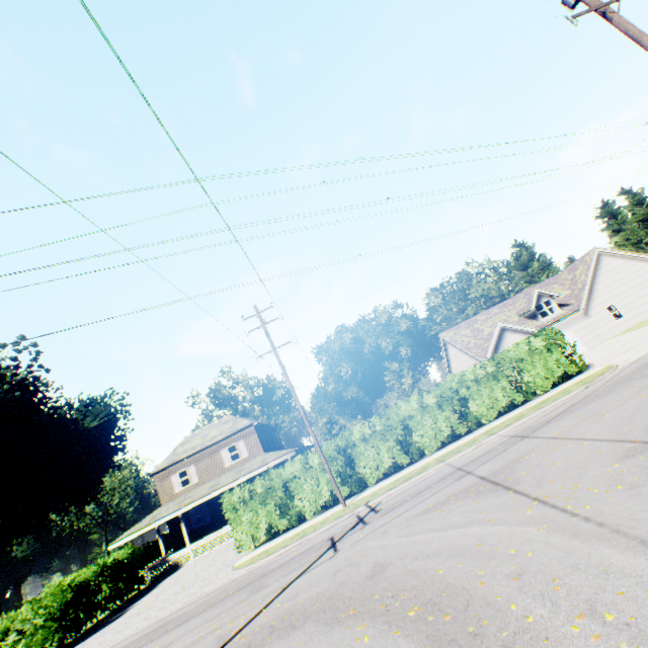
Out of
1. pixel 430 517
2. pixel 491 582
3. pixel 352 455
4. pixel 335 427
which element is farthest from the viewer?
pixel 335 427

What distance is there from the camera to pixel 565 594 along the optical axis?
4223 mm

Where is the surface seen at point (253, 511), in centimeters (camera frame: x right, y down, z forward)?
(-378, 1008, 1739)

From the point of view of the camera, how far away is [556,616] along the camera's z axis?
3.99m

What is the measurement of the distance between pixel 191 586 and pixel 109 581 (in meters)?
10.4

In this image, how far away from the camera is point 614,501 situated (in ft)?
18.4

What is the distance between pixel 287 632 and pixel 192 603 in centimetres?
883

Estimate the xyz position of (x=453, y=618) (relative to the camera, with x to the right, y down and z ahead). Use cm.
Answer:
(193, 439, 483)

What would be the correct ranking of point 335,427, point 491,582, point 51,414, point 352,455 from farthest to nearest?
point 335,427, point 51,414, point 352,455, point 491,582

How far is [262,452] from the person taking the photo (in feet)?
99.6

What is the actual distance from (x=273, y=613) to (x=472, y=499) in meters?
5.97

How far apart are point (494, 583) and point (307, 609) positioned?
4.66 metres

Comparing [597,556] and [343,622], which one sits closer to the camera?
[597,556]

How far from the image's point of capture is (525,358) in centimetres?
1878

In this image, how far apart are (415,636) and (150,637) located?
12.0 m

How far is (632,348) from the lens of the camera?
61.0 ft

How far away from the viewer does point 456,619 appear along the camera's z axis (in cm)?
478

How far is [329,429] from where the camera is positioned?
56.4 metres

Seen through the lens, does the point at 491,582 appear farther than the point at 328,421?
No

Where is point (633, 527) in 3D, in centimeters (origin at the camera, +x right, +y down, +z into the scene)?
(456, 300, 478)

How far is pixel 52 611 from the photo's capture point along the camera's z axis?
54.6 ft

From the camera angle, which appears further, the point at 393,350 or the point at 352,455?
the point at 393,350

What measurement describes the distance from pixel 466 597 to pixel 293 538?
11.9 metres
